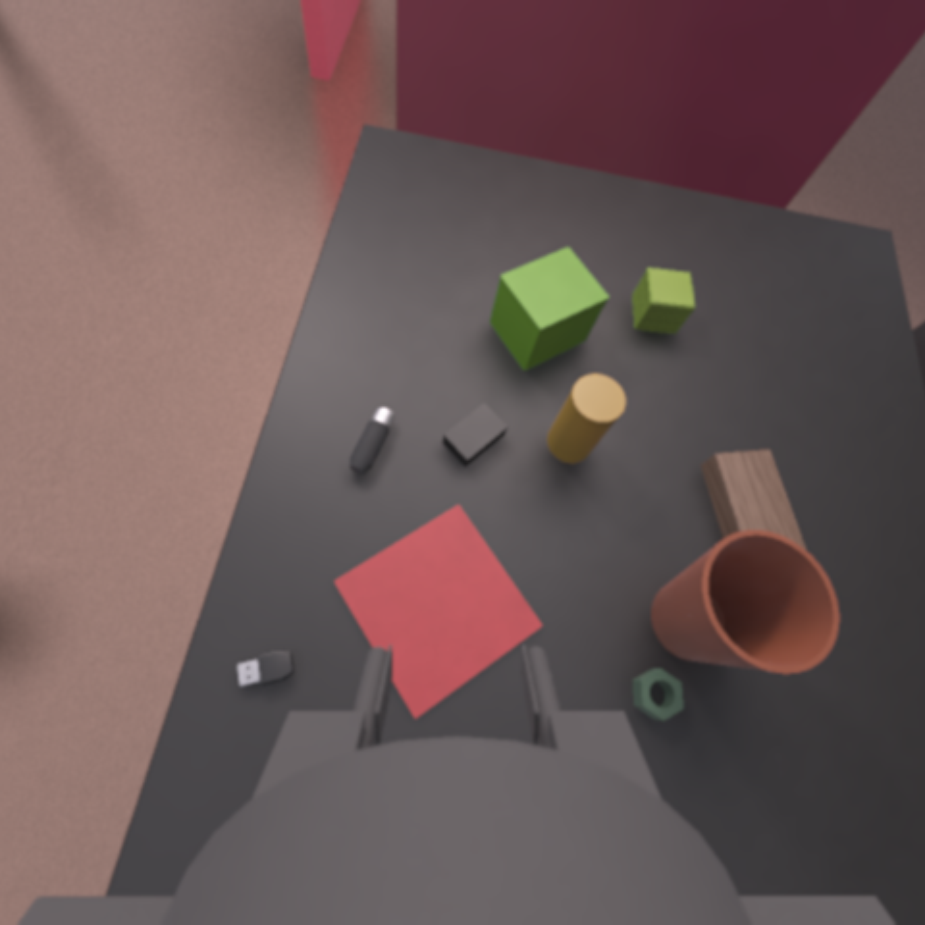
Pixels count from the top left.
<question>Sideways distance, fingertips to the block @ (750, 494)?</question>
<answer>The horizontal offset in the image from the tool tip to the block @ (750, 494) is 20.6 cm to the right.</answer>
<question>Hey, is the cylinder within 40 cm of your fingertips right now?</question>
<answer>yes</answer>
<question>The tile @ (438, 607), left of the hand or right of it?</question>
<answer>The tile @ (438, 607) lies to the gripper's left.</answer>
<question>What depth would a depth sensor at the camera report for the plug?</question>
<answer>The z-distance from the camera to the plug is 38.5 cm.</answer>
